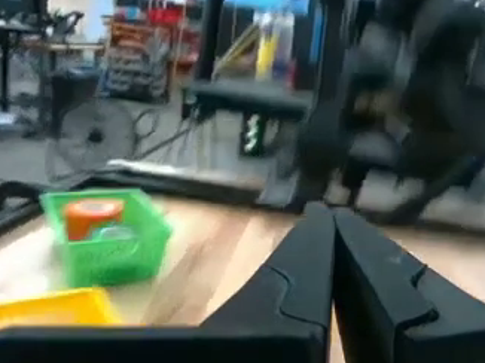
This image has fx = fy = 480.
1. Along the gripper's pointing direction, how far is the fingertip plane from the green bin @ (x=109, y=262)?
0.296 metres
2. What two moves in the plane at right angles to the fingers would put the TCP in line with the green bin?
Left 0.181 metres, down 0.209 metres
